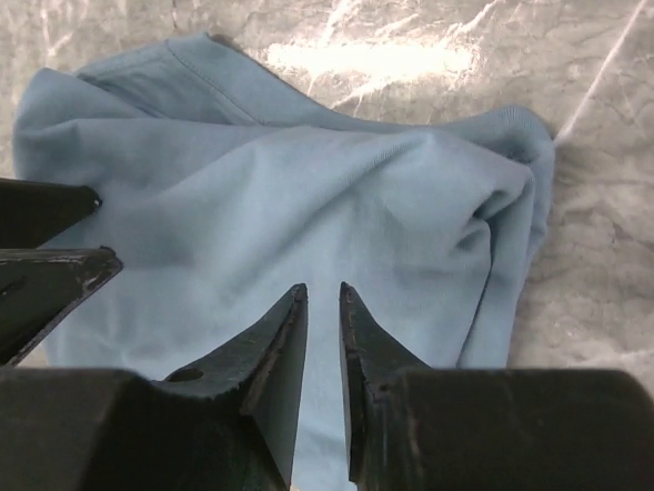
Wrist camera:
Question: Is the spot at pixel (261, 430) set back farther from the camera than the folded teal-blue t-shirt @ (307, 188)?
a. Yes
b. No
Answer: b

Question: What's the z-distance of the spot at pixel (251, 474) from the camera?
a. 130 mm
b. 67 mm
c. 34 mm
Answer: b

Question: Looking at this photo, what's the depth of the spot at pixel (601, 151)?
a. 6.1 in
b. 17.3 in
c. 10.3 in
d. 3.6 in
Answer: a

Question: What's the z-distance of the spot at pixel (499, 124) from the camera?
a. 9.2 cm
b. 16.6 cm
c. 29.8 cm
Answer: b

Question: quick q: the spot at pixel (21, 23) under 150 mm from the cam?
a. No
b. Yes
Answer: a

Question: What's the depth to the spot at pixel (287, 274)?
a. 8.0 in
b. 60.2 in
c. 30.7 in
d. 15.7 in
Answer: a

